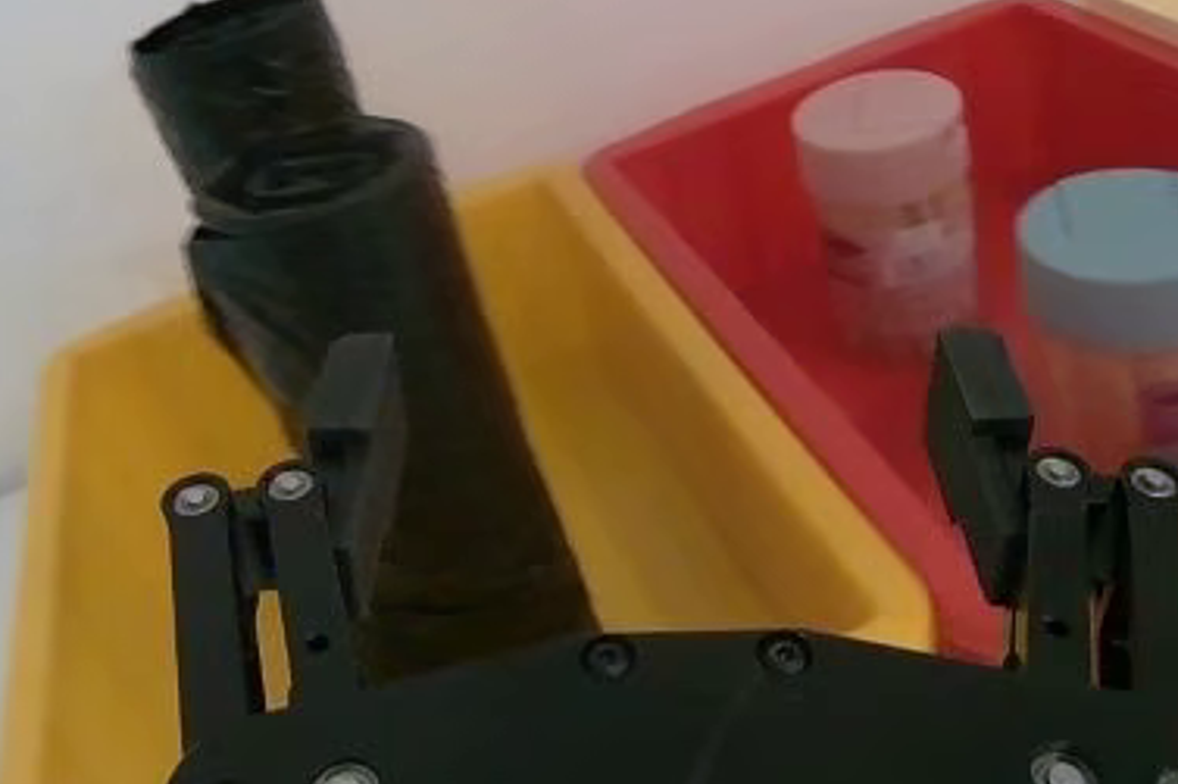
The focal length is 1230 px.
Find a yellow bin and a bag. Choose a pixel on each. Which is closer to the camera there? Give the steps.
Yellow bin: at (51, 610), depth: about 29.7 cm
Bag: at (435, 454), depth: about 24.8 cm
Depths: 24.8 < 29.7
Answer: bag
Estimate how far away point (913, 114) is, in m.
0.379
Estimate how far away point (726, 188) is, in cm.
45.0
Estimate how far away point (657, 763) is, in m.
0.106
